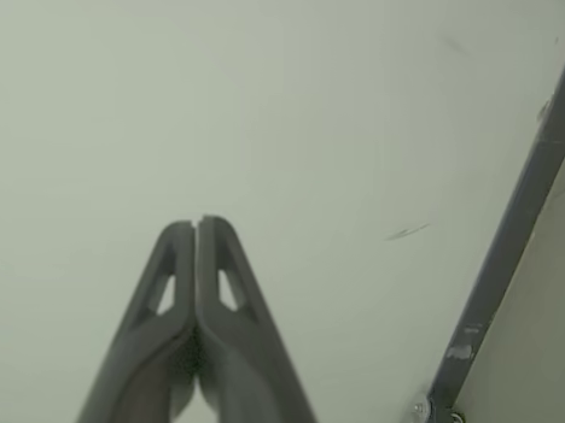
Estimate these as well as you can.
The distance from the camera to point <500, 146> minus the distance to point <86, 112> comes out to 0.126 metres.
Relative to the camera, point <336, 278> is deeper than point <219, 58> by 0.195 metres.
From the viewpoint of this photo, point <17, 257> is 0.851 metres away.
Along the camera's viewing axis, point <286, 272> is 0.941 metres out.
